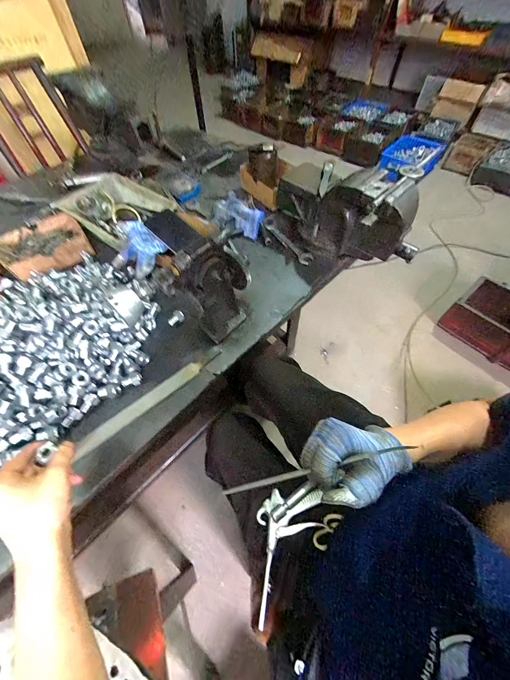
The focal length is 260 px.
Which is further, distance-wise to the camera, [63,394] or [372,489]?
[63,394]

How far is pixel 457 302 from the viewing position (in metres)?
1.121

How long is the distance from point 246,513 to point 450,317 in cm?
116.1

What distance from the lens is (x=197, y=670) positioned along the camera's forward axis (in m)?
0.612

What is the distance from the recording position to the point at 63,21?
1.373m

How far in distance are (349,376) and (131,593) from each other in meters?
0.956

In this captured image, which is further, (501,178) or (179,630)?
(501,178)

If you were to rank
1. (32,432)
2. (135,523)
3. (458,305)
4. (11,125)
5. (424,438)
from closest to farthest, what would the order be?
(424,438) < (32,432) < (135,523) < (458,305) < (11,125)

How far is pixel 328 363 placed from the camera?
113.2 cm

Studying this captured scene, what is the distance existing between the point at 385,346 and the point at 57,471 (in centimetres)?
116.9

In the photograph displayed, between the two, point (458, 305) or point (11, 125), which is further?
point (11, 125)

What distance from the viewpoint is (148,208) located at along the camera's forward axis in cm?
66.4

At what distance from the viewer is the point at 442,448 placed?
30.0 centimetres

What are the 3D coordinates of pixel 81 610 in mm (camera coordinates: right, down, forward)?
(-150, 234, 224)

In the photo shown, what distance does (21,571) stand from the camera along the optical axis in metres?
0.225

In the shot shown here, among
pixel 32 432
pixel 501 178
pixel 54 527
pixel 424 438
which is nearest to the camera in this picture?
pixel 54 527

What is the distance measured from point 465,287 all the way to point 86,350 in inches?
80.29

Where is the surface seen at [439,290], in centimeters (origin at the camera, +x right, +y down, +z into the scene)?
(117.1, -31.3, 164.2)

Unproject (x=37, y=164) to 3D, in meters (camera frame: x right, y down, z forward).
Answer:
(-1.145, -0.924, 1.361)

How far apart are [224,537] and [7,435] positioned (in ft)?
2.246

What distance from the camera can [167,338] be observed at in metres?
0.479

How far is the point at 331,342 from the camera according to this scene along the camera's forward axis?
114.6 centimetres

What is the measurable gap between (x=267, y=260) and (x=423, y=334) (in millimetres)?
1007
